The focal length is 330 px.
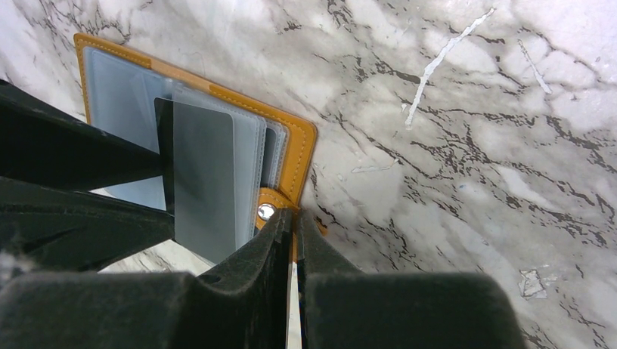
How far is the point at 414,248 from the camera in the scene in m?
0.13

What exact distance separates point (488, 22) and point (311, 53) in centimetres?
6.1

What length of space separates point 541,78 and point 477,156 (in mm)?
29

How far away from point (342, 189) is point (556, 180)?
74mm

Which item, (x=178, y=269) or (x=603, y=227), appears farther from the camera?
(x=178, y=269)

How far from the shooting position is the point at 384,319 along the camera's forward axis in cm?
3.1

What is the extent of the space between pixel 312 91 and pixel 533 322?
0.396 ft

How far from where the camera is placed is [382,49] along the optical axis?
0.12m

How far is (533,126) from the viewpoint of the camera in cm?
10.1

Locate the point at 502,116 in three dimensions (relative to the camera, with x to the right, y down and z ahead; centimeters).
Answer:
(6.2, -1.9, 10.4)

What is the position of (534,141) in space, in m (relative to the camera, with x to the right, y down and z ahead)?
(0.071, -0.010, 0.102)

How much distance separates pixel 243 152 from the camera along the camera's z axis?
0.493 ft

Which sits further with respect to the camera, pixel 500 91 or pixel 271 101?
pixel 271 101

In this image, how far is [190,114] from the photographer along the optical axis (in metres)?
0.16

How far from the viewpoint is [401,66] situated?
11.5 cm

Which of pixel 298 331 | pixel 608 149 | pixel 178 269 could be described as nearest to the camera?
pixel 608 149

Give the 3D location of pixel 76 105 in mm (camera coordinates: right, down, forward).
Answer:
(-161, -48, 224)

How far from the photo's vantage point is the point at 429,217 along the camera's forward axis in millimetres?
127

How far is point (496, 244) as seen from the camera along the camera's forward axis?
117 millimetres

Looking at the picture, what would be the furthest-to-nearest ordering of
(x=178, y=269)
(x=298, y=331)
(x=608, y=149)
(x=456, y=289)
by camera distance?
(x=178, y=269) > (x=298, y=331) > (x=608, y=149) > (x=456, y=289)

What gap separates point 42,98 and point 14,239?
0.18m

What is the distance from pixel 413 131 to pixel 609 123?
0.05 meters

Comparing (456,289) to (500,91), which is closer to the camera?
(456,289)
